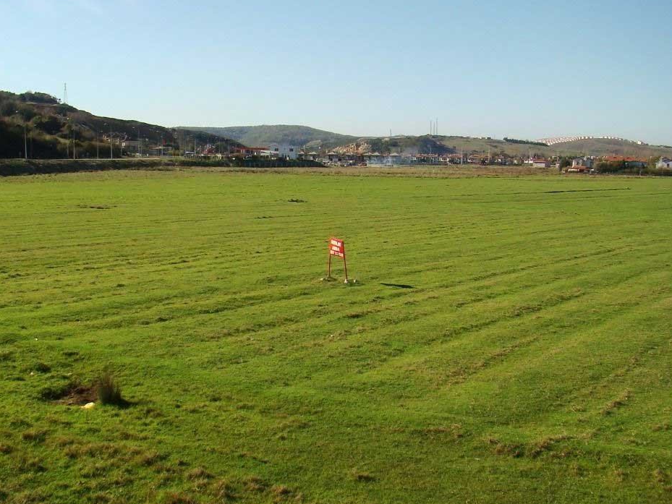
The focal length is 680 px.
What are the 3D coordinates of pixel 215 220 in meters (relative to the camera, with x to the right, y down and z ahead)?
(-6.33, -1.63, 35.27)

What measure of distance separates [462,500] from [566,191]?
214 feet

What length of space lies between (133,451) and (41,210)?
33063mm

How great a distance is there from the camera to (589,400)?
10.8 meters

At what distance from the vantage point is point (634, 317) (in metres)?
16.3

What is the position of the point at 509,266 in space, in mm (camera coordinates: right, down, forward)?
(5734, 482, 23027)

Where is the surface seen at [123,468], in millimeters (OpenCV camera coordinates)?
(-2539, 2593, 7955)

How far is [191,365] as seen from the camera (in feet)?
38.2

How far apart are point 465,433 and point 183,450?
3.79 m

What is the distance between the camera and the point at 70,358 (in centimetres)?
1174

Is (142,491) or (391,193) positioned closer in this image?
(142,491)

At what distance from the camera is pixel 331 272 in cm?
2093

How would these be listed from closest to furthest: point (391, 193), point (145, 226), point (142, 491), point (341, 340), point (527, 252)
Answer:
1. point (142, 491)
2. point (341, 340)
3. point (527, 252)
4. point (145, 226)
5. point (391, 193)

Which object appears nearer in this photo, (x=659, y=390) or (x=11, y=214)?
(x=659, y=390)

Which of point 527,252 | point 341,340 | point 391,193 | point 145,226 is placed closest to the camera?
point 341,340

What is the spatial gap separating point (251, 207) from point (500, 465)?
118 ft

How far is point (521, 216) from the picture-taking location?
41876 millimetres

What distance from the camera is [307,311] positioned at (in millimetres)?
15707

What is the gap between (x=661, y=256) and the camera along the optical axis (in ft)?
87.1

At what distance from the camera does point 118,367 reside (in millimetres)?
11382

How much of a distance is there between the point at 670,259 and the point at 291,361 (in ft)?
62.6

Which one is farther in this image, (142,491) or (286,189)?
(286,189)

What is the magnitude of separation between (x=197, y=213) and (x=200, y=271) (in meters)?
19.0
